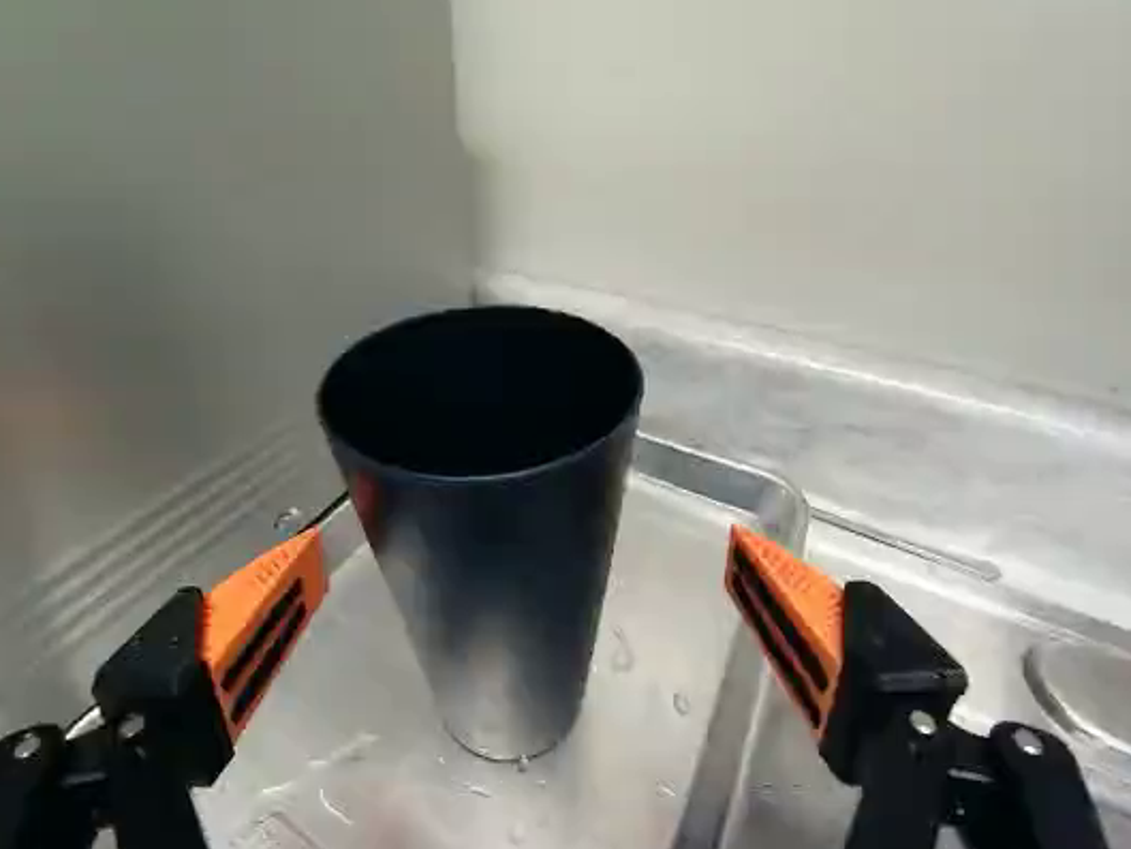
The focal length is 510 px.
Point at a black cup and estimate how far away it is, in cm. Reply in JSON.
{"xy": [499, 552], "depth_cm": 12.8}
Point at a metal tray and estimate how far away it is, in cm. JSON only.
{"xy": [345, 798], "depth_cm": 20.2}
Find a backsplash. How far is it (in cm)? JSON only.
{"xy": [847, 375], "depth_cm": 28.9}
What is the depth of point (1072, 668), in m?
0.238
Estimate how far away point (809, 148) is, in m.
0.263
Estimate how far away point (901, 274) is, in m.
0.271
